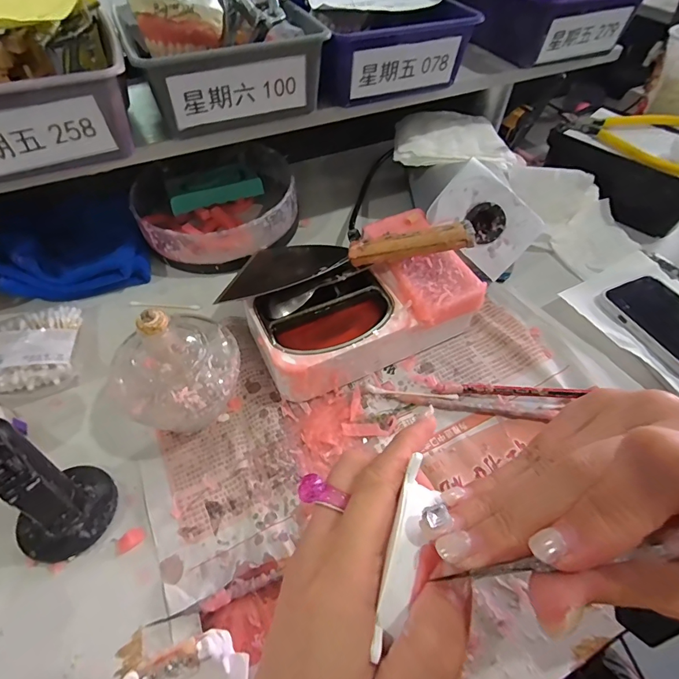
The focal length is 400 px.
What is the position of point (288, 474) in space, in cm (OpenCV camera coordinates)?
(-3.9, 9.9, 30.1)

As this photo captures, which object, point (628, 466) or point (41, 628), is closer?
point (628, 466)

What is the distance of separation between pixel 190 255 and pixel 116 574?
0.28 m

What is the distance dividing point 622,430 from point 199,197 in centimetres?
45.2

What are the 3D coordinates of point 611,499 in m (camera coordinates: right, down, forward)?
(0.076, 0.044, 0.118)

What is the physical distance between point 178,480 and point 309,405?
0.372ft

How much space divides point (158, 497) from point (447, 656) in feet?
0.75

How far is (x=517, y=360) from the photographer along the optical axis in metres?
0.37

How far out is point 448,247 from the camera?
324 mm

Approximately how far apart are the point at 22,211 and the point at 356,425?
424 mm

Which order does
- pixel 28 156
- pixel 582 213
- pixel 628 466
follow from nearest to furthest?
pixel 628 466
pixel 28 156
pixel 582 213

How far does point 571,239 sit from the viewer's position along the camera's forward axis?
1.547ft

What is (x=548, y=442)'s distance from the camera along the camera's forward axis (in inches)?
6.78

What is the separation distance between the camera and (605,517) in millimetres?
118

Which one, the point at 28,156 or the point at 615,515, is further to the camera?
the point at 28,156

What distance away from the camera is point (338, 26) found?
394mm

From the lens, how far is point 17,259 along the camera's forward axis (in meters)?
0.36

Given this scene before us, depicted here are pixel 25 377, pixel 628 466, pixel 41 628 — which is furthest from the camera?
pixel 25 377

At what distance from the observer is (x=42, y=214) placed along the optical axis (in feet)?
1.39

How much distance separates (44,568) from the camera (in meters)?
0.26

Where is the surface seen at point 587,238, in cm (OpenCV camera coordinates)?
(29.3, -12.1, 47.8)

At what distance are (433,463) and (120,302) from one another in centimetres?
33.3

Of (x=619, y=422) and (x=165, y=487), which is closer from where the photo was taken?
(x=619, y=422)
